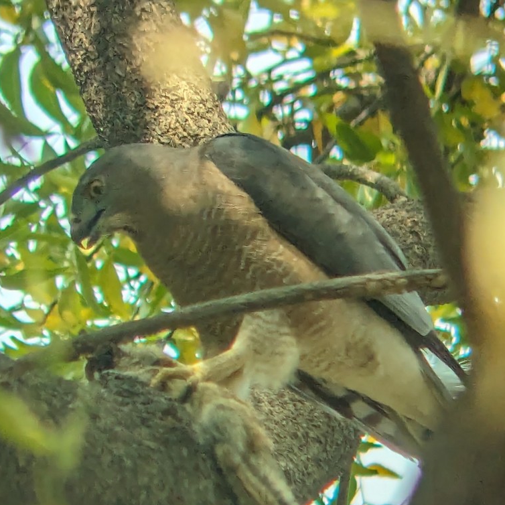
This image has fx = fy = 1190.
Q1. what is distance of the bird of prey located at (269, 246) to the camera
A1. From the viewpoint of this photo, the bird of prey located at (269, 246) is 63.1 centimetres away.

